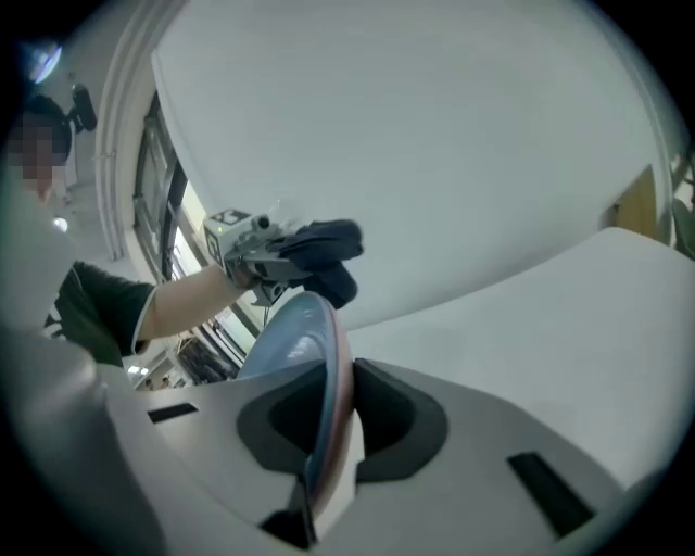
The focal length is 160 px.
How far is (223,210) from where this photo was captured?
23.85 inches

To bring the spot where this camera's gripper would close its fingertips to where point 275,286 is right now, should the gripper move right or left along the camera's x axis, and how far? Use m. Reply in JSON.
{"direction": "left", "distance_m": 0.105}

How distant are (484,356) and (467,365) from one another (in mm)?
35

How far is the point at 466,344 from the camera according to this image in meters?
0.275

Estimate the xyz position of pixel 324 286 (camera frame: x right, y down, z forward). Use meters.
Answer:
(-0.031, 0.007, 0.188)

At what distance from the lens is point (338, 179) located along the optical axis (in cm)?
43.6

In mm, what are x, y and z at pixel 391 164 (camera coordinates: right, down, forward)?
(108, -309, 378)

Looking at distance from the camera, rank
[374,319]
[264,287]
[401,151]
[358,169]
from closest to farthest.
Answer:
[264,287]
[401,151]
[358,169]
[374,319]

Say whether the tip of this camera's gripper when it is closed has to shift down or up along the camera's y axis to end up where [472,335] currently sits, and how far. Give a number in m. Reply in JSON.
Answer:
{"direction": "down", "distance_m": 0.061}

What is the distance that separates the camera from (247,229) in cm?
21.3

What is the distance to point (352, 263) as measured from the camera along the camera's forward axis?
54.7 centimetres

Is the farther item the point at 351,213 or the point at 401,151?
the point at 351,213

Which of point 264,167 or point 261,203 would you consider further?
point 261,203

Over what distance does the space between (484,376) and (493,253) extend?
1.190ft

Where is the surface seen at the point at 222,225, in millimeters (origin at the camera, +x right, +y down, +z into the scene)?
(-180, -76, 188)

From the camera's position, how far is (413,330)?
0.417 m

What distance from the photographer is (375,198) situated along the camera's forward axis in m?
0.432

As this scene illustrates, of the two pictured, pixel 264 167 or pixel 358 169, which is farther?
pixel 264 167

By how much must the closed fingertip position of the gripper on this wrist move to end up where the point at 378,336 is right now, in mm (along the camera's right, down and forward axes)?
(93, 124, 390)

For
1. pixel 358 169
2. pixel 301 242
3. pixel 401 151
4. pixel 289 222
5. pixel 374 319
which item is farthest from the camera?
pixel 374 319

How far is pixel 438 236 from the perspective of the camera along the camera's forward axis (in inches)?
16.73

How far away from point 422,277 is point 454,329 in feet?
0.669

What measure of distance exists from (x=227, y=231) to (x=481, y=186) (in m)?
0.560

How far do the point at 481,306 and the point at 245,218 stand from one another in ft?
1.632

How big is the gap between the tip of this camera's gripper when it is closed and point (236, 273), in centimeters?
19.4

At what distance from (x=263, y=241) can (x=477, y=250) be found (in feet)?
1.735

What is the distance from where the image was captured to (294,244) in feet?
0.578
